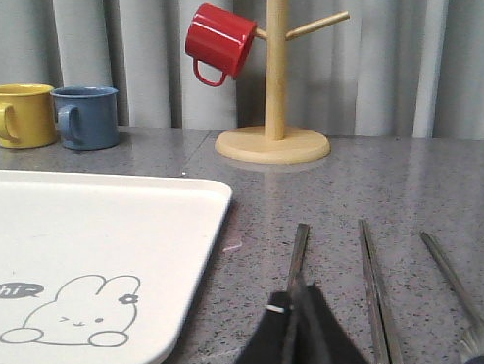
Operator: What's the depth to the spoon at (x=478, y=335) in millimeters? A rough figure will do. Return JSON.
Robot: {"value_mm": 274}
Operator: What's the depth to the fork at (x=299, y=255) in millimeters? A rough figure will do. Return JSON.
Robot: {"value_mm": 353}
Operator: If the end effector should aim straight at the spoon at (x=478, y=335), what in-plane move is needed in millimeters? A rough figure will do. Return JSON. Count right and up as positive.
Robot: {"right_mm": 103, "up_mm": -99}
